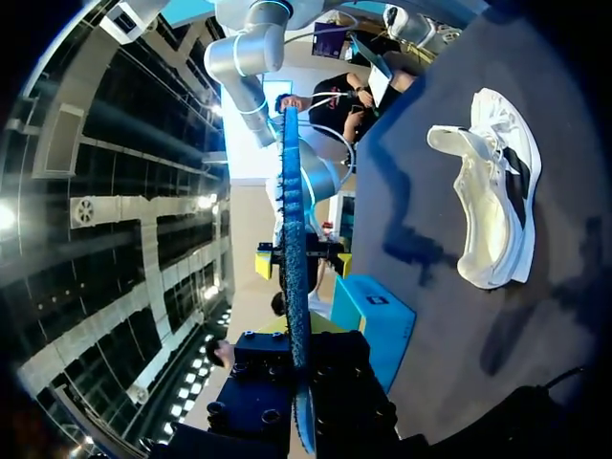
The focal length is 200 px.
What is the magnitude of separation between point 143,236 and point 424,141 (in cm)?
475.1

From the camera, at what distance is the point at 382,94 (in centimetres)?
92.9

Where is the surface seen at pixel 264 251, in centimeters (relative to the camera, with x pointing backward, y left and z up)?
(-31.2, 6.2, -2.7)

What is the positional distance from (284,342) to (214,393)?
2141 mm

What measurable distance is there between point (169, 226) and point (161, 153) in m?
1.769

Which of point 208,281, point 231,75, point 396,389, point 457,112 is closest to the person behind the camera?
point 457,112

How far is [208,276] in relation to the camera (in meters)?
5.939

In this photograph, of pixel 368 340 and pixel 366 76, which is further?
pixel 366 76

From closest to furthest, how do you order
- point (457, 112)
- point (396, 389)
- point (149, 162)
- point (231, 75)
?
point (457, 112) < point (231, 75) < point (396, 389) < point (149, 162)

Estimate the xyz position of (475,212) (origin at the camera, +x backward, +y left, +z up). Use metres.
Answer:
(-0.195, -0.226, 0.028)

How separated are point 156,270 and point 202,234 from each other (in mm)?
1990

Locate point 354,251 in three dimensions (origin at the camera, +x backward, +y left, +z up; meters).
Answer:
(-1.002, -0.253, -0.091)

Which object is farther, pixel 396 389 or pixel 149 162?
pixel 149 162

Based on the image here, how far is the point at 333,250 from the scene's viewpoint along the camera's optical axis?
0.329 m

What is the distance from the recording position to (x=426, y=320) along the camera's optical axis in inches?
14.66

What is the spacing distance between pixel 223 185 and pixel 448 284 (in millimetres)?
6447

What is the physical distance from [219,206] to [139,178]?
3.050 meters

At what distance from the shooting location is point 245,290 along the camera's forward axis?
277.6 cm

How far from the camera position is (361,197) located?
0.933 m

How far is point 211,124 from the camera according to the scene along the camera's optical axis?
202.19 inches

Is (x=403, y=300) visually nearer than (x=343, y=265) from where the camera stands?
No

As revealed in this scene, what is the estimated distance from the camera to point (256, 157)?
1.933 meters

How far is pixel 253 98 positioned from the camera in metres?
0.436
